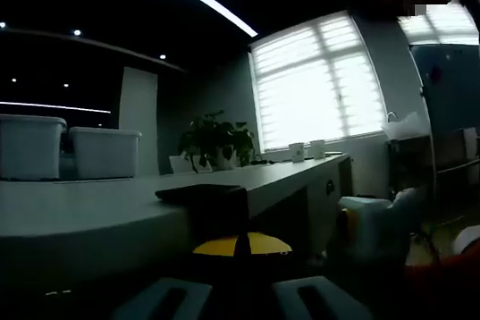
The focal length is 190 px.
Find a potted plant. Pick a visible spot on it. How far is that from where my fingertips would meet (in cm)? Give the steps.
Where the fingertips would meet: pixel (239, 216), depth ~ 12.4 cm
Potted plant: pixel (220, 143), depth ~ 99.0 cm
Ahead = object depth - fingertip depth = 99.0 - 12.4 = 86.6 cm
Right of the fingertips ~ -11.5 cm
Down from the fingertips ~ -5.0 cm
Straight-line distance = sqrt(ahead**2 + right**2 + down**2) = sqrt(86.6**2 + (-11.5)**2 + (-5.0)**2) = 87.5 cm
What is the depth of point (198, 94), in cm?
360.9
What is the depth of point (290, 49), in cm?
250.9
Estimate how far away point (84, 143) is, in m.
0.64
